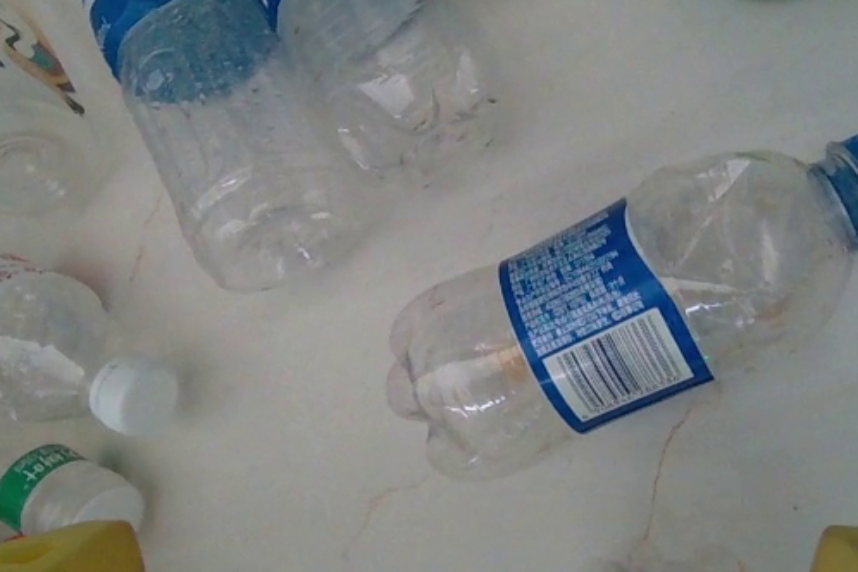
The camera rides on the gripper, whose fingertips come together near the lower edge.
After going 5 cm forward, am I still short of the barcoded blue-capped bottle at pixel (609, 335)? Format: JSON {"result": true}
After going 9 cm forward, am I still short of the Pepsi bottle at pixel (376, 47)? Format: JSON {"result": true}
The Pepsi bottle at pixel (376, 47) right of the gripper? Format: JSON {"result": false}
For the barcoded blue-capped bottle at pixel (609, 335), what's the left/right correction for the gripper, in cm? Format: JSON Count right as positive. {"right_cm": 3.5}
